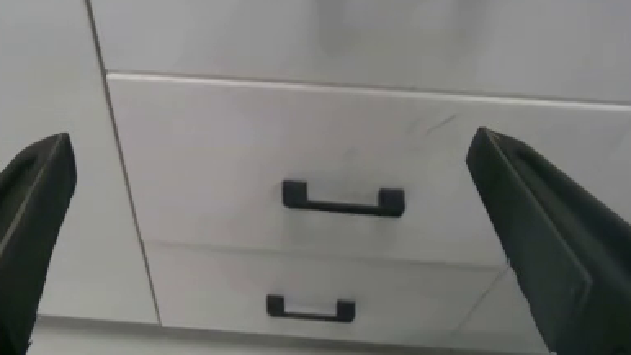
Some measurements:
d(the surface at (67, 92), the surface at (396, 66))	0.243 meters
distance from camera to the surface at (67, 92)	0.383 meters
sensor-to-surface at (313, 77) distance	0.385 meters
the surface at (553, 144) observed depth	0.450 meters
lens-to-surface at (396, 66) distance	0.380 meters
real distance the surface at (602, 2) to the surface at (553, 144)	0.129 meters
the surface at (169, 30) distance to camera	0.346 meters
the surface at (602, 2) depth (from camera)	0.350 meters
